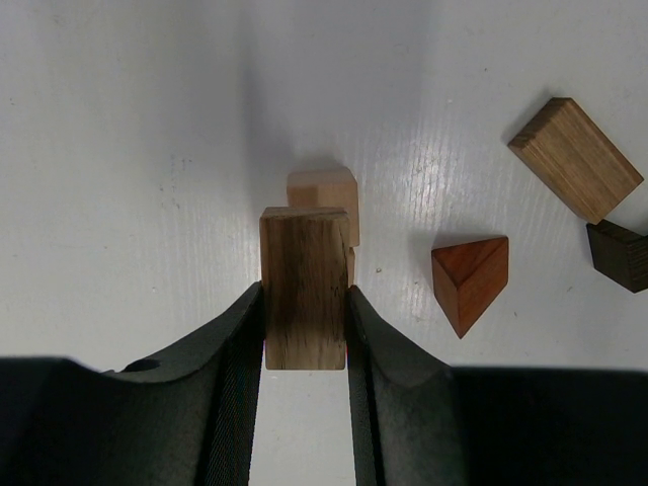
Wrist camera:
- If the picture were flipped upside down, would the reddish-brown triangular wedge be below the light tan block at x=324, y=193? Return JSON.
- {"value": "no"}
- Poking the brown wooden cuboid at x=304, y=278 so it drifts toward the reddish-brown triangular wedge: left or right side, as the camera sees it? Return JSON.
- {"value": "left"}
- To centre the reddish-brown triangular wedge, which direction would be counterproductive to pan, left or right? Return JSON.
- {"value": "left"}
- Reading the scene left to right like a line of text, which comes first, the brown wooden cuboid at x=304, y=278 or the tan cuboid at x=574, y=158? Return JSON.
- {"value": "the brown wooden cuboid"}
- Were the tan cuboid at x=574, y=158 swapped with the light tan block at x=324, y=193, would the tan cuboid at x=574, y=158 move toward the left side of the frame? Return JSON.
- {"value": "yes"}
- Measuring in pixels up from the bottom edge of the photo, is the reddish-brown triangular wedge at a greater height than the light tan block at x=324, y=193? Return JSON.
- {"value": "no"}
